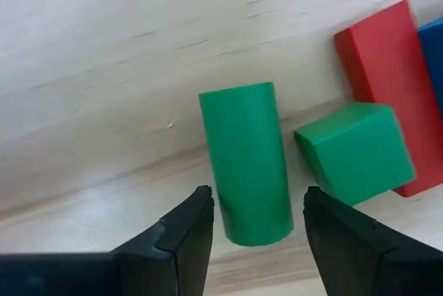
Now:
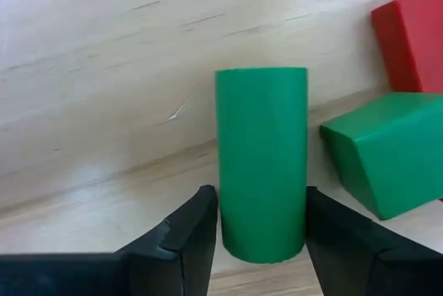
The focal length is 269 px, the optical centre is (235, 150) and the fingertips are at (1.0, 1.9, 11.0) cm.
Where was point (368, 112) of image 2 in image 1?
[331, 119]
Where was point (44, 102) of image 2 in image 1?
[59, 115]
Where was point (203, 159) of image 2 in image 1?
[197, 160]
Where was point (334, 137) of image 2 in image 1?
[303, 140]
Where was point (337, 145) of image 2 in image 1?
[306, 147]
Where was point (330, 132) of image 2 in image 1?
[300, 136]
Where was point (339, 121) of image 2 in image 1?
[308, 127]
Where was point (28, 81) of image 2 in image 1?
[44, 98]
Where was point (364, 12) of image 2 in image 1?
[328, 35]
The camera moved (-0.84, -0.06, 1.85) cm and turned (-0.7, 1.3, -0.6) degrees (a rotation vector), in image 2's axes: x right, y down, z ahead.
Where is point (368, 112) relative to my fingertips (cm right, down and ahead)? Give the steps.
Same point in image 1: (331, 119)
Lens distortion: small
With the camera's turn undone = (331, 119) rotated by (0.7, -1.3, 0.6) degrees = (325, 117)
Parallax in x = 325 − 368 = -43 px
Pixels from centre = 325 − 235 = 90 px
Depth = (focal length × move right − pixels from centre × move ahead) ÷ parallax = (269 × (-0.84) − 90 × 1.85) ÷ (-43) = (-225.96 − 166.5) ÷ (-43) = -392.46 ÷ (-43) = 9.1 cm
Right of the camera = (x − centre x) × depth ÷ focal length = (368 − 235) × 9.1 ÷ 269 = 4.5 cm
Down from the camera = (y − centre y) × depth ÷ focal length = (112 − 150) × 9.1 ÷ 269 = -1.3 cm
Offset = (right, down, depth) − fingertips = (4.5, -1.3, 9.1) − (1.0, 1.9, 11.0) = (3.5, -3.2, -1.9) cm
If I closed now, would that point be between the fingertips? no
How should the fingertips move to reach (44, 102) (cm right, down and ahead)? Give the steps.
Same point in image 1: (59, 115)
Lens distortion: small, but there's too little parallax to triangulate reliably
Depth ≈ 9.9 cm
Right of the camera = (x − centre x) × depth ÷ focal length = (44 − 235) × 9.9 ÷ 269 = -7.0 cm
Down from the camera = (y − centre y) × depth ÷ focal length = (102 − 150) × 9.9 ÷ 269 = -1.8 cm
Offset = (right, down, depth) − fingertips = (-7.0, -1.8, 9.9) − (1.0, 1.9, 11.0) = (-8.0, -3.7, -1.1) cm
If I closed now, would that point be between the fingertips? no
